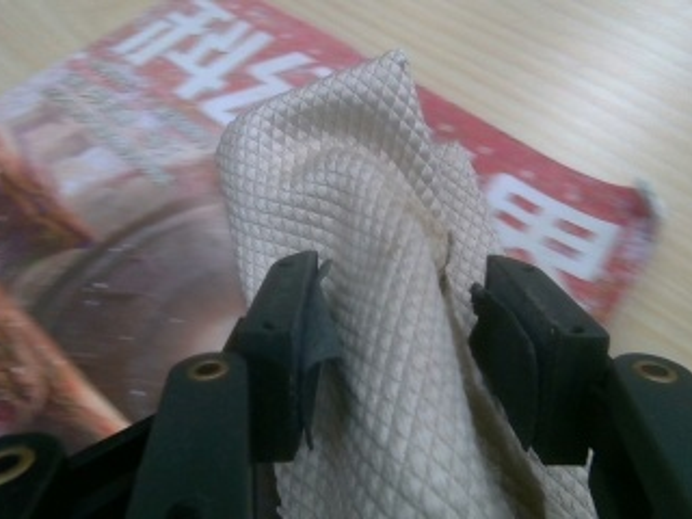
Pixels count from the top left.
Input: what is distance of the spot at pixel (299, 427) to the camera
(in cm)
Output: About 6.9 centimeters.
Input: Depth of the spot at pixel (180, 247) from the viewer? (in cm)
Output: It's roughly 12.5 centimeters from the lens.
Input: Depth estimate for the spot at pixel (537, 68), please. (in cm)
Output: 17.0 centimeters or so.
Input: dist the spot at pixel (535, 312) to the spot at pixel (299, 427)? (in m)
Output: I get 0.040 meters.
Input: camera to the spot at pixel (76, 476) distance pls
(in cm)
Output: Estimated at 5.8 centimeters.
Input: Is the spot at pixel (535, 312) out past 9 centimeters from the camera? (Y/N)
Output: N.
